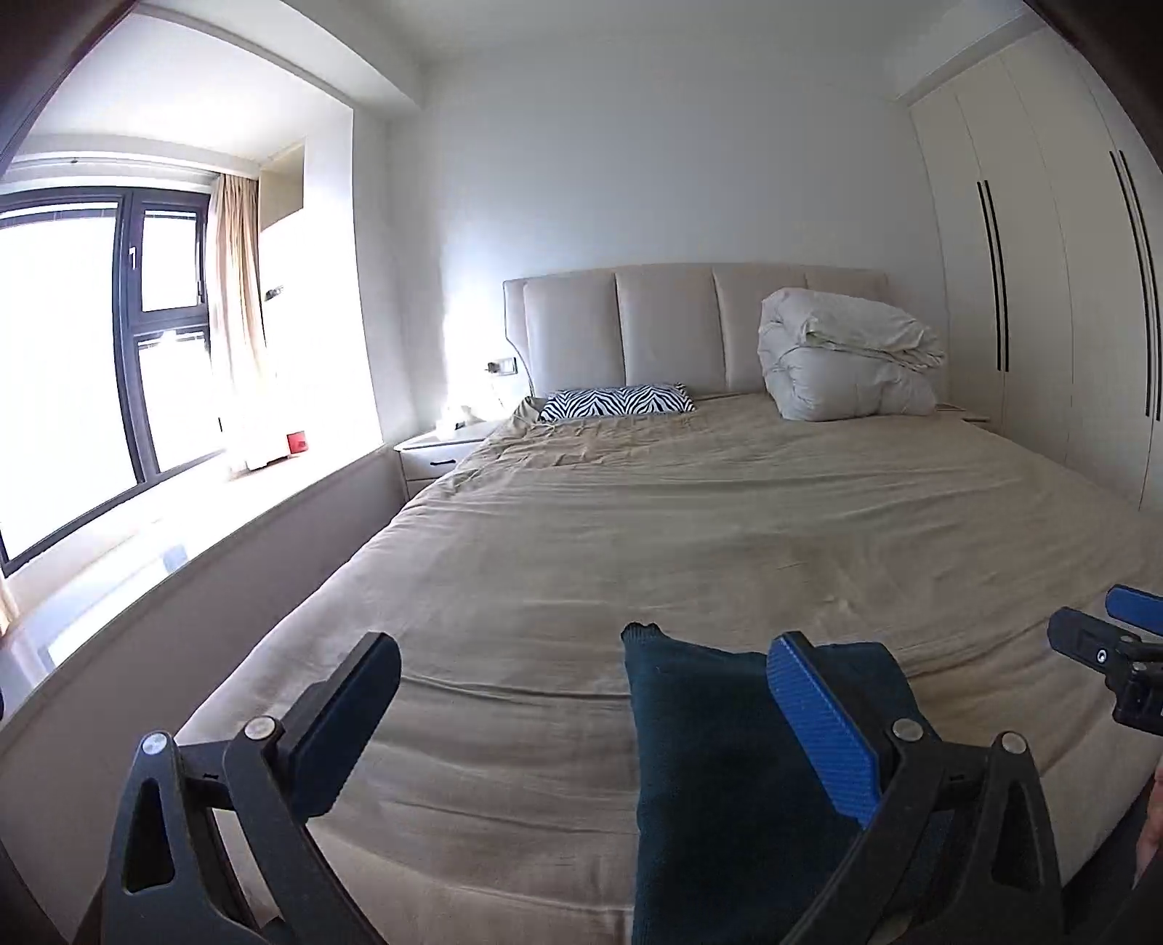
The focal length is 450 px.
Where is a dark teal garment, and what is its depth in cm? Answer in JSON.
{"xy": [741, 831], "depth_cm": 20.5}
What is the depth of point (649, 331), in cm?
185.3
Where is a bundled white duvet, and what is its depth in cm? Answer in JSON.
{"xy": [834, 355], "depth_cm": 123.4}
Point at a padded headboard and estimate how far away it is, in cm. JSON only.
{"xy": [672, 323], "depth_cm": 183.0}
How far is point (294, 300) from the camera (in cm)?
172.8
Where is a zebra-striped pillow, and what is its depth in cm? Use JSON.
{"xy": [644, 398], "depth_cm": 169.3}
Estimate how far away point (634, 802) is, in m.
0.264
